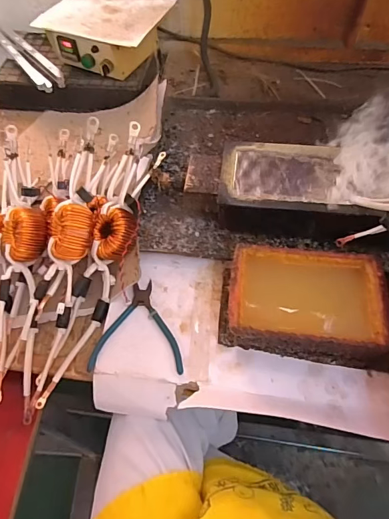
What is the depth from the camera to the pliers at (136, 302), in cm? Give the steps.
Edge pixels: (87, 365), (183, 365)
Physical size across the line of sight ≈ 13.8 cm
Size in pixels = 183 - 87 = 96 px
Focal length ≈ 390 px
Distance = focal length * physical size / size in pixels = 390 * 13.8 / 96 = 56.1 cm
